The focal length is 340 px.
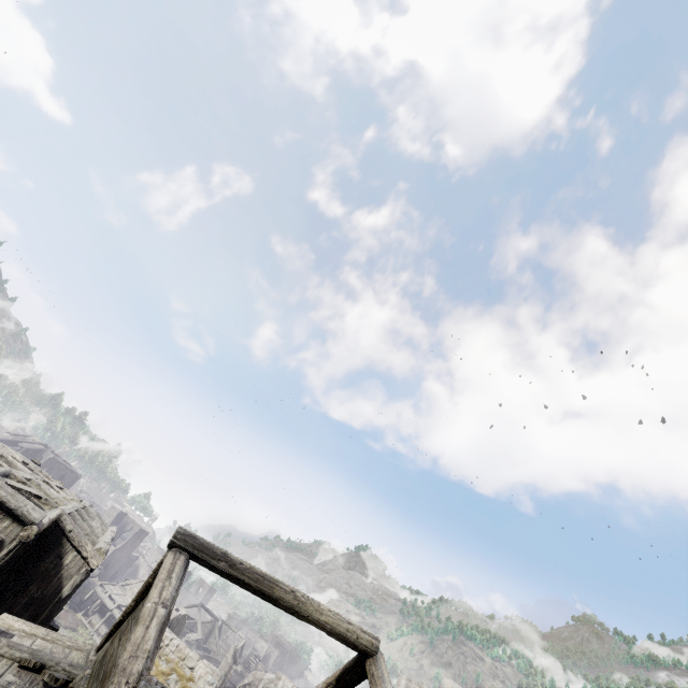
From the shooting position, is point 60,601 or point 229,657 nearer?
point 60,601

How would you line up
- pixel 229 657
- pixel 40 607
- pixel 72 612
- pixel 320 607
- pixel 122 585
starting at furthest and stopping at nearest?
pixel 122 585 > pixel 72 612 > pixel 229 657 > pixel 40 607 > pixel 320 607

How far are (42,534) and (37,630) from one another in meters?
4.84

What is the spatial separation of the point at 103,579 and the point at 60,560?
60.4 metres

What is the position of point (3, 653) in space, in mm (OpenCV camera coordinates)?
(-6719, 6103, 6793)

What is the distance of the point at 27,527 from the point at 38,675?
17.7 feet

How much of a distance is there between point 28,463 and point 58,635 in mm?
10364

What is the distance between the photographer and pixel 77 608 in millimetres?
37500

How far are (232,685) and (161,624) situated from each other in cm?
6193

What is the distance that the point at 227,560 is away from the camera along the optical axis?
23.6 ft

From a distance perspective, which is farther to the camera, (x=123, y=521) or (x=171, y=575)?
(x=123, y=521)

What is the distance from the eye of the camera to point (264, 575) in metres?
7.36

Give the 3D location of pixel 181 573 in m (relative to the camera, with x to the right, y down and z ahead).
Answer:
(-3.02, 4.26, 6.38)

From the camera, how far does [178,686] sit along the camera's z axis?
17172mm

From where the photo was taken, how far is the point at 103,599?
3775cm

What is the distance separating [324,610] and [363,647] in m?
1.14

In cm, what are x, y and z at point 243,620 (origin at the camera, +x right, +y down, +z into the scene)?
(-2043, 5628, 6994)

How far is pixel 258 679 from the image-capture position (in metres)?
31.4

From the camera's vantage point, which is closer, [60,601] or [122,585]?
[60,601]

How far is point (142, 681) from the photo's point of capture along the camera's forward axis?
4254 mm

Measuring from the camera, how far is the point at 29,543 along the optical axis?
10898 millimetres

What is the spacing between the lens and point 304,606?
7.32 metres

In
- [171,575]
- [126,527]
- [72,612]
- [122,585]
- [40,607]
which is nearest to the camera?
[171,575]
